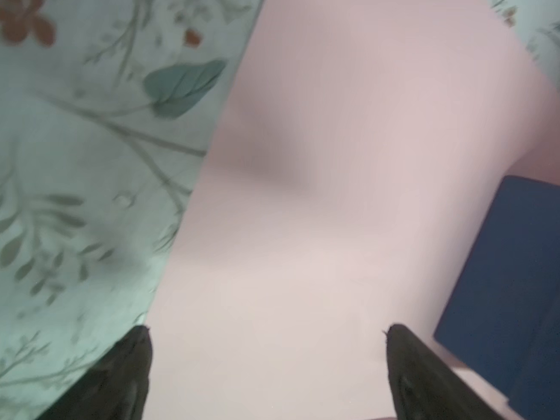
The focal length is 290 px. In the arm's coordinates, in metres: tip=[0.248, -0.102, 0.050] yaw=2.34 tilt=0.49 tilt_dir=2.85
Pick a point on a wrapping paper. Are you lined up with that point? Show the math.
Wrapping paper: at (329, 190)
Spot straight below the gripper: (238, 273)
Offset right in the image ≈ 0.048 m
Offset up in the image ≈ 0.032 m
Image right, in the arm's axes = (cos(yaw), sin(yaw)) = (cos(2.34), sin(2.34)) = (-0.696, 0.718)
Image up, in the arm's axes = (-sin(yaw), cos(yaw)) = (-0.718, -0.696)
Move = offset right × image right + offset up × image up = 0.048 × (-0.696, 0.718) + 0.032 × (-0.718, -0.696) = (-0.056, 0.012) m
Target = tip + move = (0.248, -0.102) + (-0.056, 0.012) = (0.192, -0.090) m
Length of the move = √((-0.056)² + 0.012²) = 0.057 m
Lined up (within 0.02 m)? 0.057 ≥ 0.02, so no
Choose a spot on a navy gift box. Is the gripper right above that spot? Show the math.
Navy gift box: at (552, 291)
Spot straight below the gripper: (238, 273)
Offset right in the image ≈ 0.172 m
Offset up in the image ≈ -0.029 m
Image right, in the arm's axes = (cos(yaw), sin(yaw)) = (cos(2.34), sin(2.34)) = (-0.696, 0.718)
Image up, in the arm's axes = (-sin(yaw), cos(yaw)) = (-0.718, -0.696)
Move = offset right × image right + offset up × image up = 0.172 × (-0.696, 0.718) + (-0.029) × (-0.718, -0.696) = (-0.099, 0.144) m
Target = tip + move = (0.248, -0.102) + (-0.099, 0.144) = (0.149, 0.042) m
Length of the move = √((-0.099)² + 0.144²) = 0.175 m
Lined up (within 0.02 m)? 0.175 ≥ 0.02, so no
